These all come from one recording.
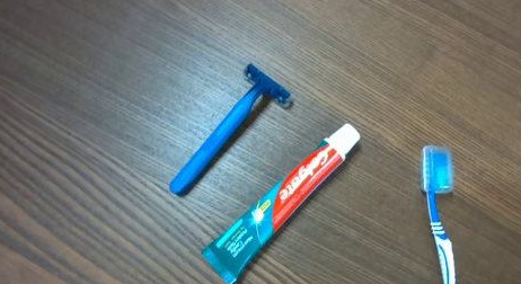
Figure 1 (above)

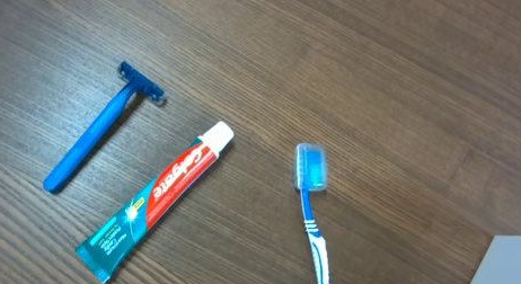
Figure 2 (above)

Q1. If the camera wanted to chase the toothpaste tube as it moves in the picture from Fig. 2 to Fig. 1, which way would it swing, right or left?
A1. right

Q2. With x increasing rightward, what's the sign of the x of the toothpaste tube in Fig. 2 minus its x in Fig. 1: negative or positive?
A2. negative

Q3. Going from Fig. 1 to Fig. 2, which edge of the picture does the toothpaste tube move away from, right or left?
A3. right

